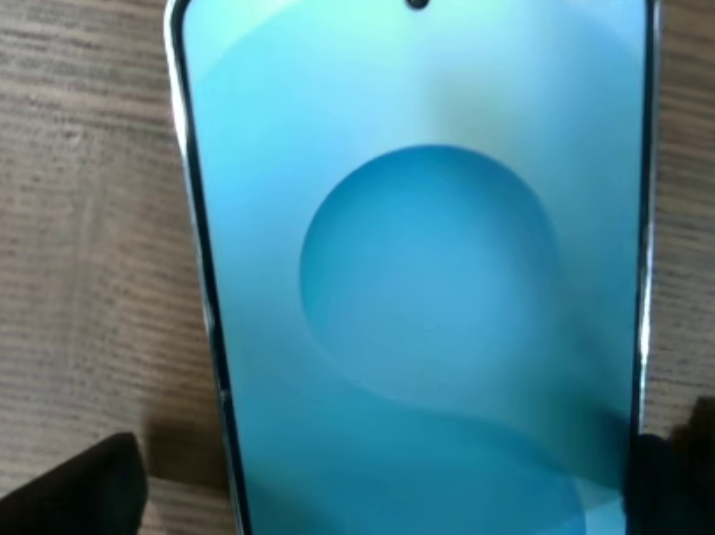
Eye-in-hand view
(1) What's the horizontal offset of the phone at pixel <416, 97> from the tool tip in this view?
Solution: 0.004m right to line up with the phone at pixel <416, 97>.
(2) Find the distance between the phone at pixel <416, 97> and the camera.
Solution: It's about 0.081m away.
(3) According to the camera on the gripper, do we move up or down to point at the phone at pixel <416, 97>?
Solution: Up, in its own frame.
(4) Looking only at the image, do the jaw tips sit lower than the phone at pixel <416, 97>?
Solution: Yes.
